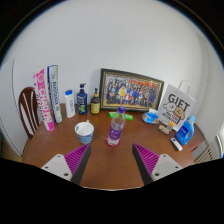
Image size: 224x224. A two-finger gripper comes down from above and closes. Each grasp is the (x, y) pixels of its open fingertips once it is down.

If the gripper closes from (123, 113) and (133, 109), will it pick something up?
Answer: No

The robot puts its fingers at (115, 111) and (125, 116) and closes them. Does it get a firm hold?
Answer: Yes

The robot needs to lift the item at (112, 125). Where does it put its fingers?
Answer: [[111, 112], [128, 116]]

